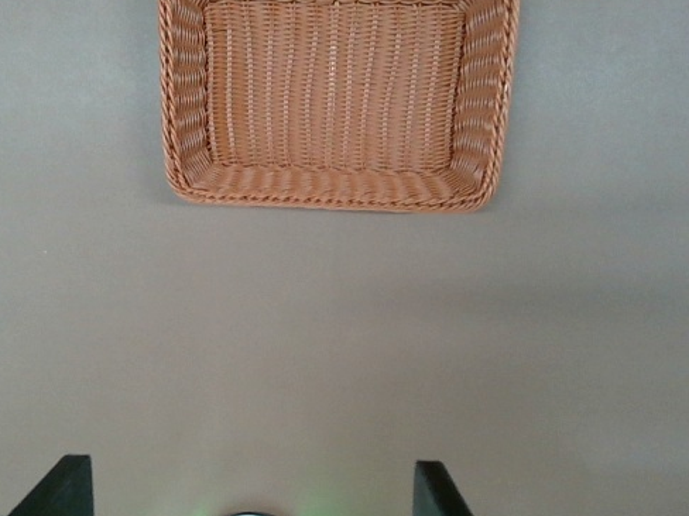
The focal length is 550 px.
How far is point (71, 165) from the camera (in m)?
0.63
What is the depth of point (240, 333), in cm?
68.1
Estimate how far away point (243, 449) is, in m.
0.73
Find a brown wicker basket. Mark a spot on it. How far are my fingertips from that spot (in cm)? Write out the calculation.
Where the fingertips would meet: at (253, 490), depth ≈ 16.4 cm
Brown wicker basket: at (335, 76), depth ≈ 59.1 cm
Ahead = object depth − fingertip depth = 59.1 − 16.4 = 42.7 cm
Right of the fingertips ≈ 6.1 cm
Down from the fingertips ≈ -28.7 cm
Total distance = √(ahead² + right² + down²) = √(42.7² + 6.1² + (-28.7)²) = 51.8 cm
